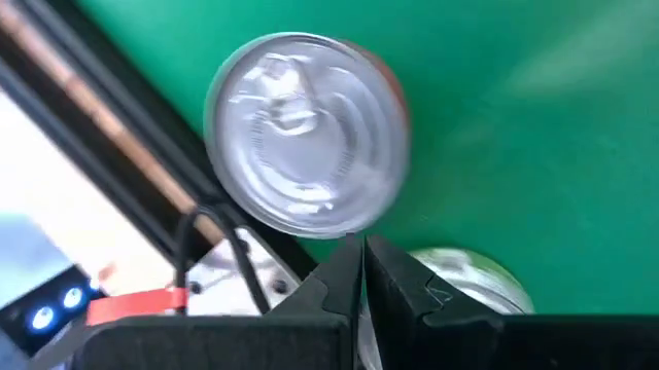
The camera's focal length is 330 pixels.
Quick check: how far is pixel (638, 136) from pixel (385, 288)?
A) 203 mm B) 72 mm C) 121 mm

C)

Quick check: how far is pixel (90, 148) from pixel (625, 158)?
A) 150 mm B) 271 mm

B)

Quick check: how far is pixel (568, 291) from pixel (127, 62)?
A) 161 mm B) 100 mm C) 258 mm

C)

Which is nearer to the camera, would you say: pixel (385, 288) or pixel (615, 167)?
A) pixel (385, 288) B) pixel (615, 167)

A)

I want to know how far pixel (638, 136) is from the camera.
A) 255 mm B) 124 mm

B)

